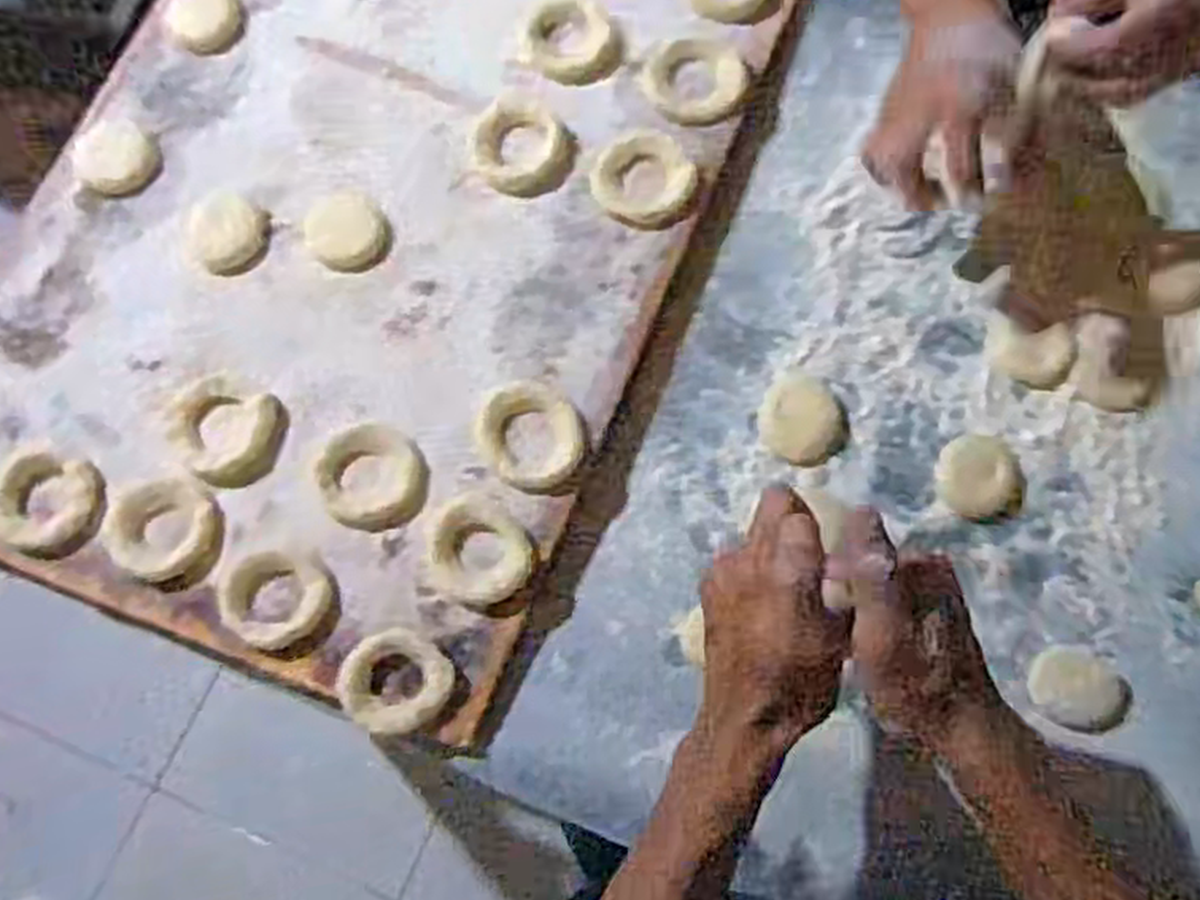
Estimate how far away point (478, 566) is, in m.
0.591
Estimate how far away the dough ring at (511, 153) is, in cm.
66.7
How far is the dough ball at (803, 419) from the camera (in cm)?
64.4
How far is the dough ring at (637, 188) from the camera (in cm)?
66.5
